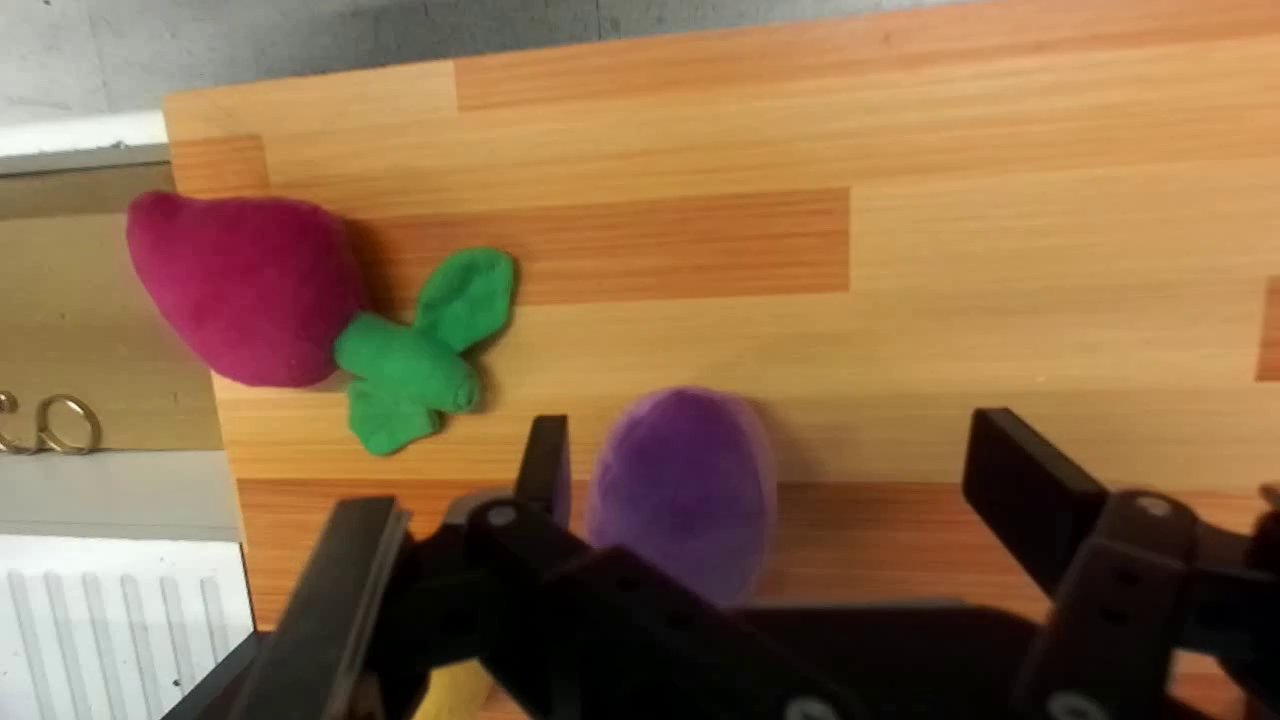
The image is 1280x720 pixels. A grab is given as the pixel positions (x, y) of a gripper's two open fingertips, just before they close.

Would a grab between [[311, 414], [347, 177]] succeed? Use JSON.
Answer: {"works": true}

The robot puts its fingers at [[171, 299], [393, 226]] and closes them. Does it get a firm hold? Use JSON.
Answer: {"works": true}

